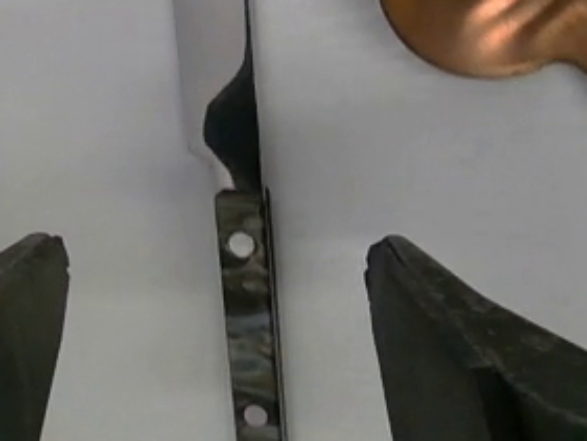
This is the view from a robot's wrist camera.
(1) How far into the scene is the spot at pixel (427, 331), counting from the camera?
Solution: around 101 mm
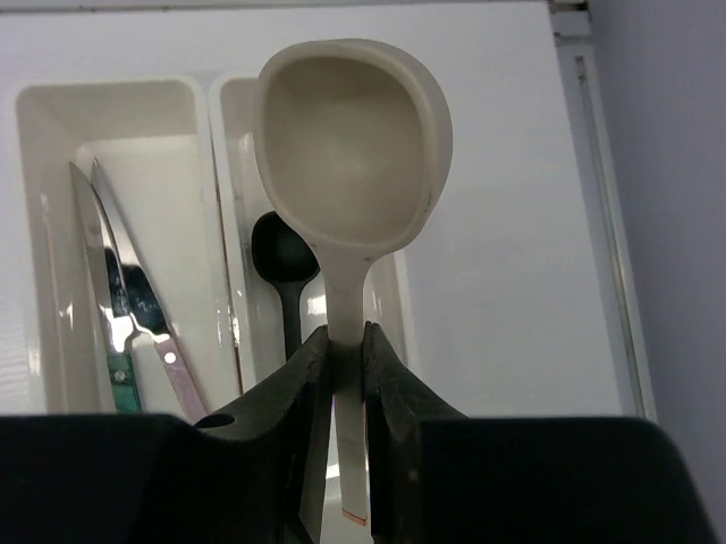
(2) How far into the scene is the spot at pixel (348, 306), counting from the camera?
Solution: around 130 mm
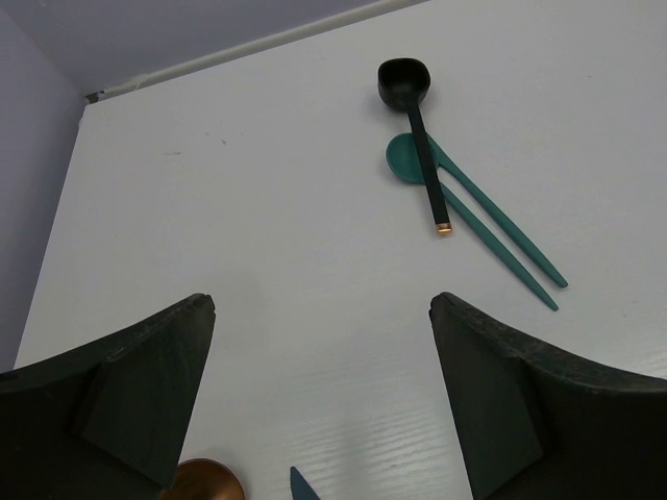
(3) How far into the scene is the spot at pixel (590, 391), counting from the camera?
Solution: around 60 mm
